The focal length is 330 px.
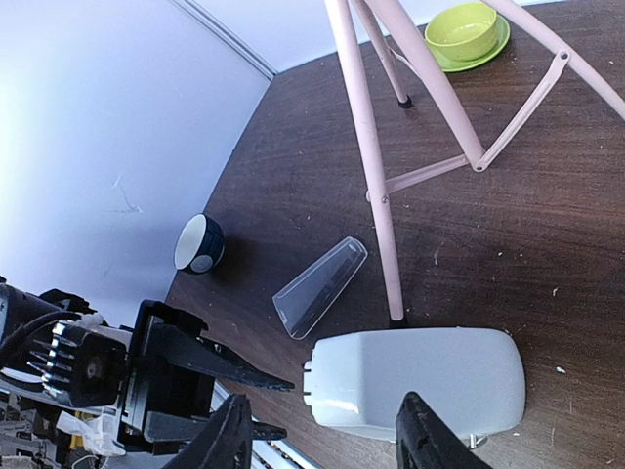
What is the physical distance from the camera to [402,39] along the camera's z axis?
7.60 inches

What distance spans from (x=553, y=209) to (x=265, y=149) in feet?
1.831

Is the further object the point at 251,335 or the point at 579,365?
the point at 251,335

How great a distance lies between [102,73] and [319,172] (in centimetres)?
56.2

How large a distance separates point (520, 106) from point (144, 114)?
0.747m

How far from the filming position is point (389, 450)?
0.882 ft

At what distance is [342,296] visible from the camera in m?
0.392

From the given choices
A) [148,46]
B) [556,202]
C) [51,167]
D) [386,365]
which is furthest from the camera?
[148,46]

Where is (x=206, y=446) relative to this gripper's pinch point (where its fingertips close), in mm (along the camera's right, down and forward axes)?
(-27, -5, -30)

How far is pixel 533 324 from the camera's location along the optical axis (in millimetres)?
238

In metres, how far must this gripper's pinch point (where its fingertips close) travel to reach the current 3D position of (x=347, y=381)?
0.030

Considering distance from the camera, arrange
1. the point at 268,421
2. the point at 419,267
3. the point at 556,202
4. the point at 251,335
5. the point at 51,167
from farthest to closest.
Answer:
the point at 51,167 → the point at 251,335 → the point at 268,421 → the point at 419,267 → the point at 556,202

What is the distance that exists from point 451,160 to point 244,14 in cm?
68.8

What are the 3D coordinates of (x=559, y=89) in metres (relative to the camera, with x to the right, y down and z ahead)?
(0.289, -0.171, 0.298)

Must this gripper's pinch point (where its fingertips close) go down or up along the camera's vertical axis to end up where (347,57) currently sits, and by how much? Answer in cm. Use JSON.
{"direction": "up", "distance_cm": 15.7}

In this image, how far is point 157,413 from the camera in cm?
15.2

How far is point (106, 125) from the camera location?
2.015 feet

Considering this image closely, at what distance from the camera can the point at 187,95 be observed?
742 mm

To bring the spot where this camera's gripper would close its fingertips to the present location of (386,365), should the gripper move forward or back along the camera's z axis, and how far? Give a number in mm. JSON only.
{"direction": "forward", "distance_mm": 34}

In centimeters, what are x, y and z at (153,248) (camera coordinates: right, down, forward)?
(-39.0, 3.9, 72.5)

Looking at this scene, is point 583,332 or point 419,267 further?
point 419,267

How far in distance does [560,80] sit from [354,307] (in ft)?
1.240

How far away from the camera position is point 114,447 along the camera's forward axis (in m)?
0.550

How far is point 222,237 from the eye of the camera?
59.4 cm

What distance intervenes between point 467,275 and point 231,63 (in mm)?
813

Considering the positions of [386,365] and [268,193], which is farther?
[268,193]

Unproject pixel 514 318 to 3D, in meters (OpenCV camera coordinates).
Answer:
(0.175, 0.076, 0.253)
